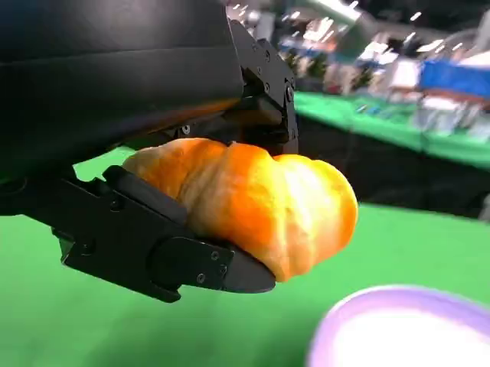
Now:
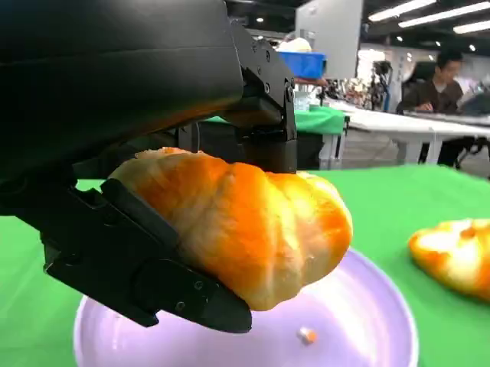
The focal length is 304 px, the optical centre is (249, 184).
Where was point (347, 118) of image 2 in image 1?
out of view
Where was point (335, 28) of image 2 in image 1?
out of view
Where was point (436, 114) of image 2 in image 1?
out of view
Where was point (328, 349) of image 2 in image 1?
out of view
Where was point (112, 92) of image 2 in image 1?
on the gripper
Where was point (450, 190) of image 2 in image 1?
out of view
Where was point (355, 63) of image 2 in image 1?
out of view
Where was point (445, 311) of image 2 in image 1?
out of view
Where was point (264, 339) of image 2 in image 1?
out of view
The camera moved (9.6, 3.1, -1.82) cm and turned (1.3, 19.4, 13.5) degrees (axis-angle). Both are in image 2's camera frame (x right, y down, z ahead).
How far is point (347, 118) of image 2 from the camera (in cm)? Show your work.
Same point in image 1: out of view, so can't triangulate
Depth by eye: about 88.2 cm
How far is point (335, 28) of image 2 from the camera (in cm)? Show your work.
Same point in image 1: out of view, so can't triangulate
Depth by eye: about 119.2 cm
